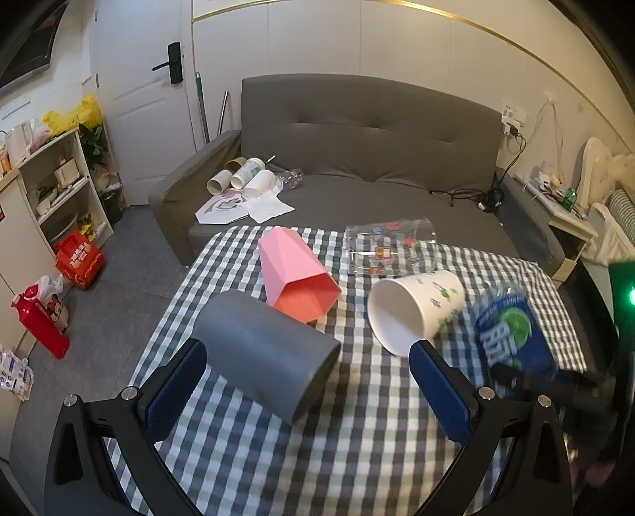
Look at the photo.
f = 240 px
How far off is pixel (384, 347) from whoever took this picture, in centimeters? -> 22 cm.
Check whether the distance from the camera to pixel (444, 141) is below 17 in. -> No.
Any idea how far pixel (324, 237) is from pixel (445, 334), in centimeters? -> 20 cm.
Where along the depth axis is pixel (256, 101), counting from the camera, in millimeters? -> 848 mm.
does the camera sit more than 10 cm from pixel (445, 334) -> Yes.
